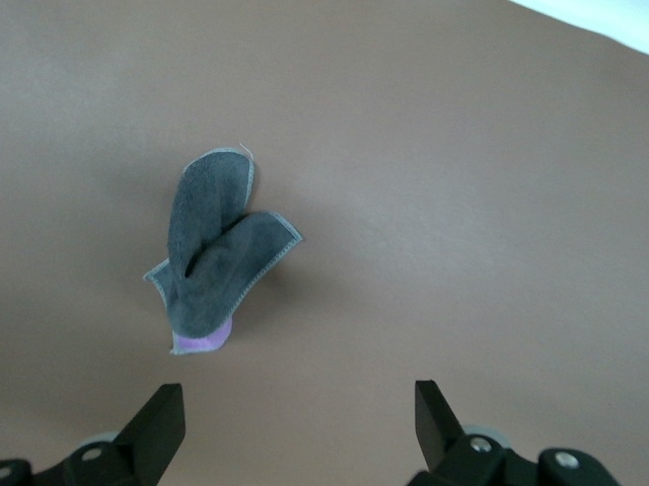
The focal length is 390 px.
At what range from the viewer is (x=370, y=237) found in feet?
1.300

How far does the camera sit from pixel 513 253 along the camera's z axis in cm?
39.4

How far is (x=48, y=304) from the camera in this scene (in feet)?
1.336

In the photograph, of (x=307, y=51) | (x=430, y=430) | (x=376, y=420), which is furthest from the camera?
(x=376, y=420)

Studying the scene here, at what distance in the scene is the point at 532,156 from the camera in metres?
0.387

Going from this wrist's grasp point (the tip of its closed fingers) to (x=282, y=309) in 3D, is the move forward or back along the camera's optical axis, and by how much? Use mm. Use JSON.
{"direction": "forward", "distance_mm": 240}

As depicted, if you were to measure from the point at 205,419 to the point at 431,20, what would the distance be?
1.531 ft

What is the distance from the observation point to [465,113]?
1.264 ft

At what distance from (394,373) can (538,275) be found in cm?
17.7

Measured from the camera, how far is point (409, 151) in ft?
1.276

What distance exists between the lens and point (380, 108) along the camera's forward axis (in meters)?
0.387

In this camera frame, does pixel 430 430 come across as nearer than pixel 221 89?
Yes

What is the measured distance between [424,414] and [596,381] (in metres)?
0.374

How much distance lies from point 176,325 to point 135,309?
3.62 inches

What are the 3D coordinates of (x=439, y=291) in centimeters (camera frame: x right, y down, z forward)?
(11.5, 4.7, 39.9)

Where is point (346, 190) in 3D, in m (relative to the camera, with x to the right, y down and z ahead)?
(0.019, -0.054, 0.393)

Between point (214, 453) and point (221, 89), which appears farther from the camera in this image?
point (214, 453)

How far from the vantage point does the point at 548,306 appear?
0.398 metres

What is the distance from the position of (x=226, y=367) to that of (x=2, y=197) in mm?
290

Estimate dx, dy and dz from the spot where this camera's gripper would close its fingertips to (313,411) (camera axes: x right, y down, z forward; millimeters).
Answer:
(-3, 116, 247)

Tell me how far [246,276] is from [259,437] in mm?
175

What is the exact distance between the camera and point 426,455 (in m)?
0.132

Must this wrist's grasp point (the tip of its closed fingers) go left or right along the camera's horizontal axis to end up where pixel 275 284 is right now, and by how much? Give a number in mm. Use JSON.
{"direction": "left", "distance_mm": 42}

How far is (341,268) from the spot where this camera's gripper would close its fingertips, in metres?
0.240

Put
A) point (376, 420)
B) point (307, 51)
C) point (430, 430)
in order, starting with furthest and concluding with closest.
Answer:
point (376, 420) > point (307, 51) > point (430, 430)

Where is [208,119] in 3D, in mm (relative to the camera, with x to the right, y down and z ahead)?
(-119, -125, 391)
